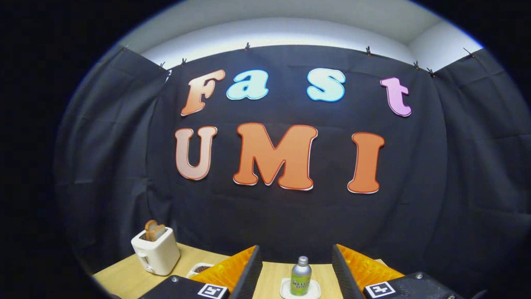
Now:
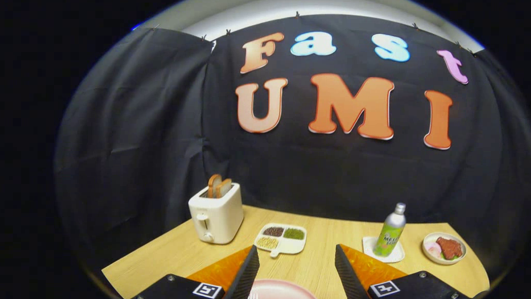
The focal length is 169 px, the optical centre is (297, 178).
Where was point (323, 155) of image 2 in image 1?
[247, 203]
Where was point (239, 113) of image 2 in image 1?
[177, 157]
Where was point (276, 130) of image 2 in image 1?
[206, 178]
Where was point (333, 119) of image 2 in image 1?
[255, 171]
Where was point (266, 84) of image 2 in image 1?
[199, 131]
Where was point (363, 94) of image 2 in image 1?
[284, 145]
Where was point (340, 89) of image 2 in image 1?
[263, 140]
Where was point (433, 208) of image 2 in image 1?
[366, 245]
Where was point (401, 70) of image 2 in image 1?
[331, 112]
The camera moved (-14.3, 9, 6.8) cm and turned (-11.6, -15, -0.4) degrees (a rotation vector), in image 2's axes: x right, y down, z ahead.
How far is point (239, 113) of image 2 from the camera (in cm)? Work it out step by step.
In image 1: (177, 157)
Lens distortion: too large to triangulate
Estimated depth ≈ 79.9 cm
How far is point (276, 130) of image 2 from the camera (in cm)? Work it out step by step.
In image 1: (206, 178)
Lens distortion: too large to triangulate
Estimated depth ≈ 76.3 cm
